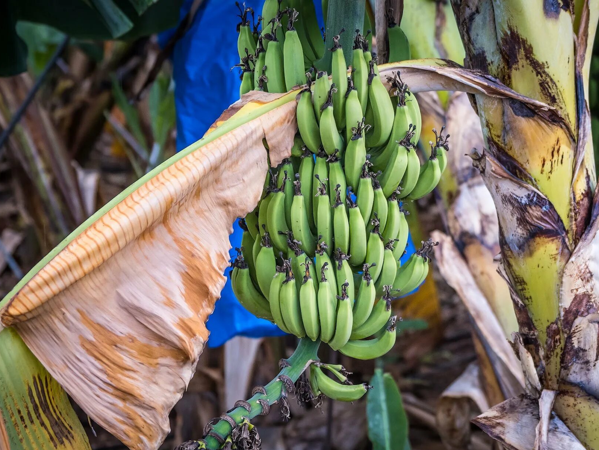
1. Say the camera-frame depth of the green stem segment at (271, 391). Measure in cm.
122.8 centimeters
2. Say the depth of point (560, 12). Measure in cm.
144.4 centimeters
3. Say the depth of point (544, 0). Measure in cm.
142.9 centimeters
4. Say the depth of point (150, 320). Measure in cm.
119.4 centimeters
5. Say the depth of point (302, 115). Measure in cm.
135.6 centimeters
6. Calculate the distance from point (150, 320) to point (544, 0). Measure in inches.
38.7 inches
